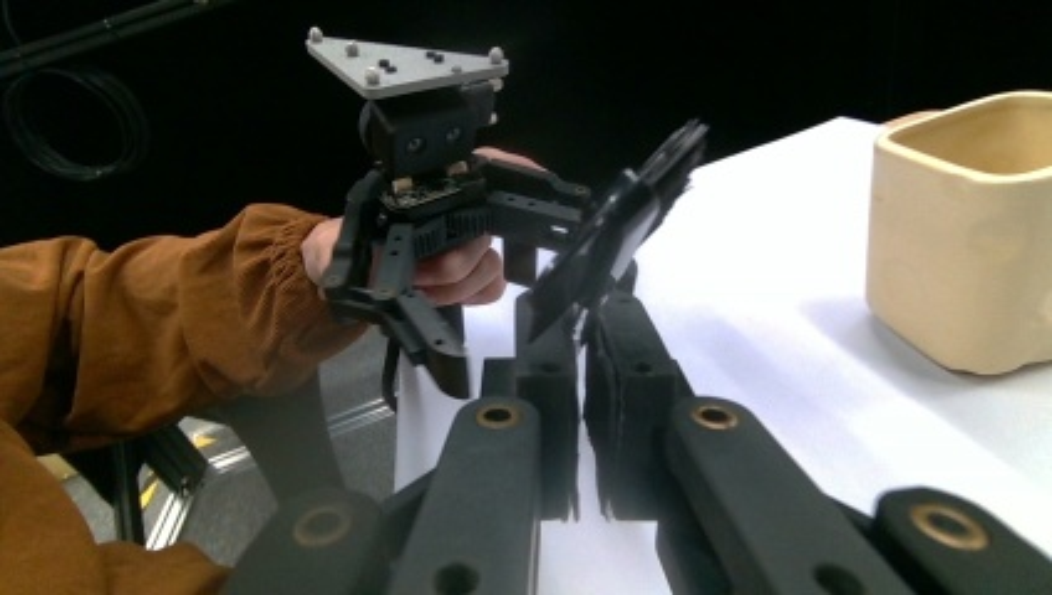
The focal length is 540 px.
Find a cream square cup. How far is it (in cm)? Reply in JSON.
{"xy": [958, 256], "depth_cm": 23.6}
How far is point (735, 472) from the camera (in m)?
0.061
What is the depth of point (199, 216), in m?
1.021
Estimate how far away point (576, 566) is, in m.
0.243
